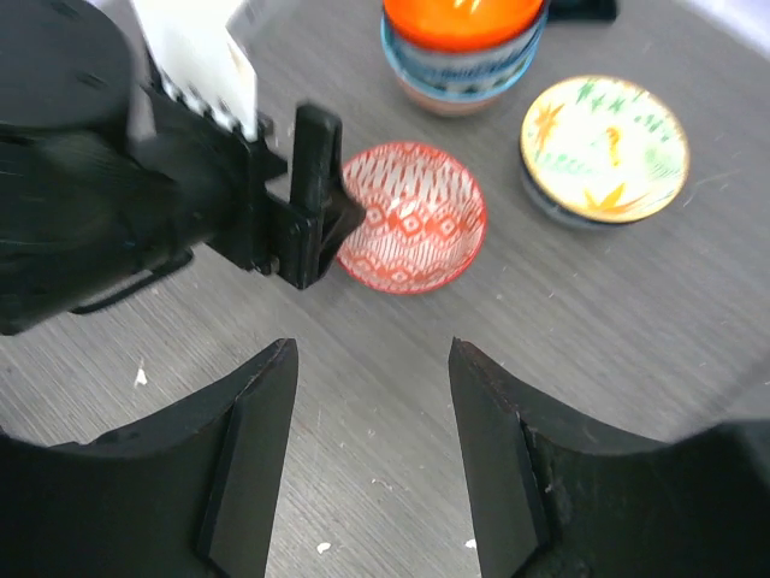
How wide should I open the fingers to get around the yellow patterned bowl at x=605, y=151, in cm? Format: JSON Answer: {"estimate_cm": 12.3}
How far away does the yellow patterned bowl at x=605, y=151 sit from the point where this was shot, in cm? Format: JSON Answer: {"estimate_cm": 38.5}
